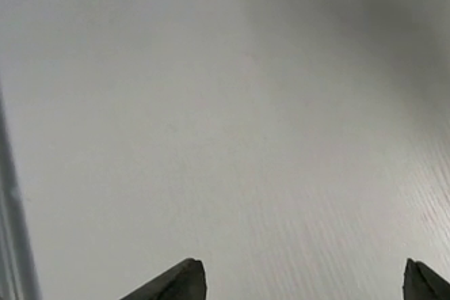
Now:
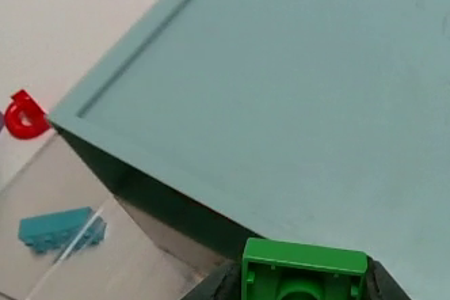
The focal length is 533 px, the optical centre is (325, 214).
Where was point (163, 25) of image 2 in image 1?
out of view
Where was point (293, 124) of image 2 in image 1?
out of view
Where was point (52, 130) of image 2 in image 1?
out of view
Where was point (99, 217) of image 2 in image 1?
out of view
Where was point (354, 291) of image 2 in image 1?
moved
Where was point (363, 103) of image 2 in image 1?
out of view
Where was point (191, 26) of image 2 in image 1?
out of view
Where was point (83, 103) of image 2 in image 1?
out of view
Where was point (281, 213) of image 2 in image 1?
out of view
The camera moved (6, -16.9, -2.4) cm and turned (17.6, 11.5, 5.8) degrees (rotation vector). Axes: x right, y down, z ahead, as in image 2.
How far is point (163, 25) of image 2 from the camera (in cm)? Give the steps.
Match in image 1: out of view, so can't triangulate
Depth by eye ≈ 27.9 cm
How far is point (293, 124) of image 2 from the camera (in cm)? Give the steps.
Match in image 1: out of view, so can't triangulate
Depth by eye ≈ 24.7 cm
